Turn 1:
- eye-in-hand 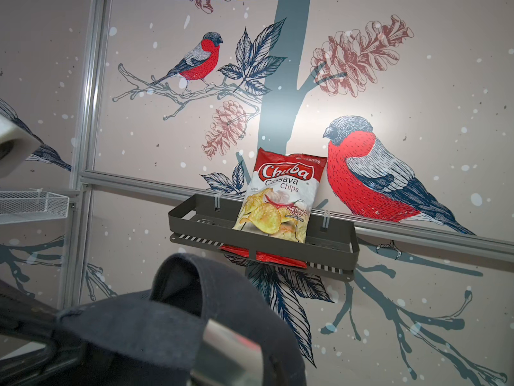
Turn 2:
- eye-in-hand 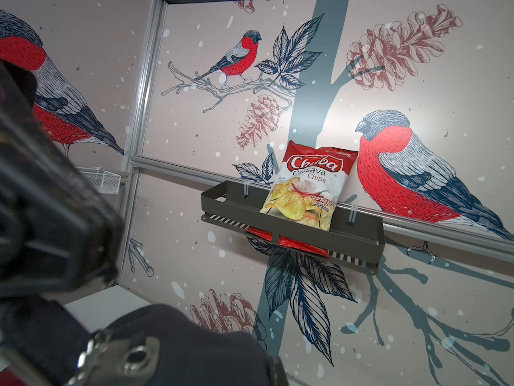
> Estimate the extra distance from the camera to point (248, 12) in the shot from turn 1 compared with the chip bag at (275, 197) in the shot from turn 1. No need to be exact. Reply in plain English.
121 mm farther.
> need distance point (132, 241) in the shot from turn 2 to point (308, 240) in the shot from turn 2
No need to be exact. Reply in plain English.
My estimate is 704 mm.
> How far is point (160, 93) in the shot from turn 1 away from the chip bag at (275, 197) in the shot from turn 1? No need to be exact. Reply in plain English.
Close to 482 mm.
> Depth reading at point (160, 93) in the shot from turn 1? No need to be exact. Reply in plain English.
I'd estimate 668 mm.
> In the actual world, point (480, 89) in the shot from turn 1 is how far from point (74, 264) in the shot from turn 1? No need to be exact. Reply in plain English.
Roughly 1198 mm.
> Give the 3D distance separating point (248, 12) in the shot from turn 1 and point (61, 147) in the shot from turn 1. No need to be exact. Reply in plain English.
It comes to 646 mm.
